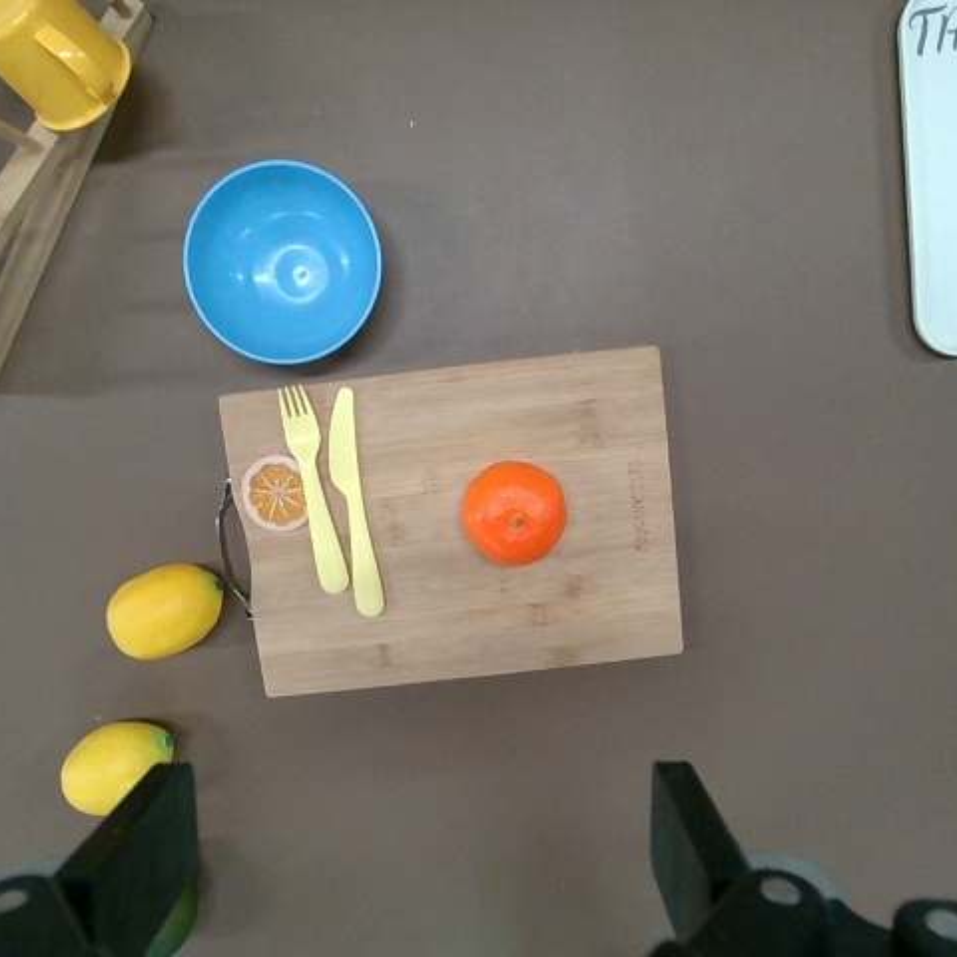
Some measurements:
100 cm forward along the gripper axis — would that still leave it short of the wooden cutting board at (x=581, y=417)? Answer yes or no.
No
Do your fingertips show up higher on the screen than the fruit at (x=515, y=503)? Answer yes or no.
No
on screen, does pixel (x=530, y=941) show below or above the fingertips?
Below
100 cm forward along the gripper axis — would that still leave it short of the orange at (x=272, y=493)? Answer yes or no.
No
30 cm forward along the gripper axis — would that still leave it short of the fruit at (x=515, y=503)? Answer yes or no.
Yes
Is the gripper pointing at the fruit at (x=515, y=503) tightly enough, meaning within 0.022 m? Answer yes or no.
No
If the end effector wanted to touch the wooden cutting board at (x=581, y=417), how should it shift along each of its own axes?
Right: 8.9 cm, up: 7.7 cm and forward: 42.2 cm
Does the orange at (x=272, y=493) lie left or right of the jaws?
Left
